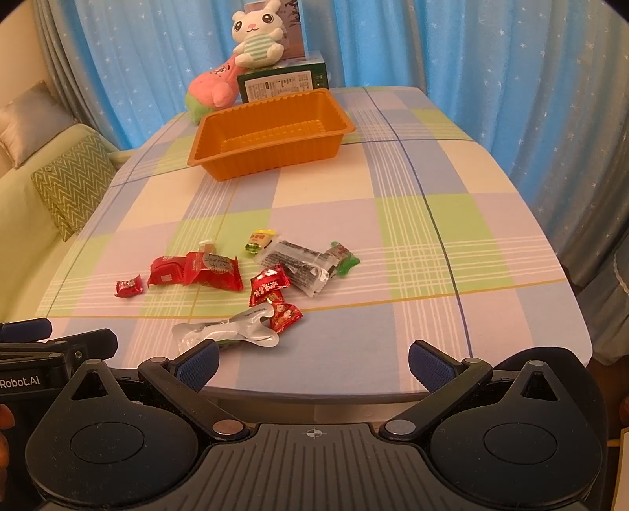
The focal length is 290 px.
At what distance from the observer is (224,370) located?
26.5cm

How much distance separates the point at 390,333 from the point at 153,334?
259mm

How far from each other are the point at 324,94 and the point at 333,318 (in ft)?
1.549

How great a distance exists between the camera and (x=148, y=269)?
1.202 ft

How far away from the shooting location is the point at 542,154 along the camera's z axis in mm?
777

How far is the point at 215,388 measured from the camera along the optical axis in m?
0.253

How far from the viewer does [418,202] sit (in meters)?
0.386

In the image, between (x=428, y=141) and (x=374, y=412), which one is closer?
(x=374, y=412)

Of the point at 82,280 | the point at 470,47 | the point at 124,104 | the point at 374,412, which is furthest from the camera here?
the point at 124,104

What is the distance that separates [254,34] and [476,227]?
61.9cm

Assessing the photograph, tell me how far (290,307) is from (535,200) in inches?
47.02

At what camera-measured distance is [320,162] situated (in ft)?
1.564

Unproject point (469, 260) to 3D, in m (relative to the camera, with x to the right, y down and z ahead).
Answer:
(0.183, -0.013, 0.312)

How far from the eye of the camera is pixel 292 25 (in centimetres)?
54.7

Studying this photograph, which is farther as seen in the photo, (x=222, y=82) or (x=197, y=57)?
(x=197, y=57)

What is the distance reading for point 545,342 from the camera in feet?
0.758

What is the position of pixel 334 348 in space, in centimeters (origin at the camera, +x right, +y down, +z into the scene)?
(1.9, 7.1, 26.9)

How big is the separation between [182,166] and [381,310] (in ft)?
1.636

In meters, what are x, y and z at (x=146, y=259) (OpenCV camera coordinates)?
(-0.244, -0.019, 0.379)

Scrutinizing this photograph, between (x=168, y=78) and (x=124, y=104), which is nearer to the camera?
(x=168, y=78)

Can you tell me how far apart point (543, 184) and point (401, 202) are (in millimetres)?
945

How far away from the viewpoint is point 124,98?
1.036m

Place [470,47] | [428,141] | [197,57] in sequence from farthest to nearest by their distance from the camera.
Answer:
[197,57] > [470,47] > [428,141]
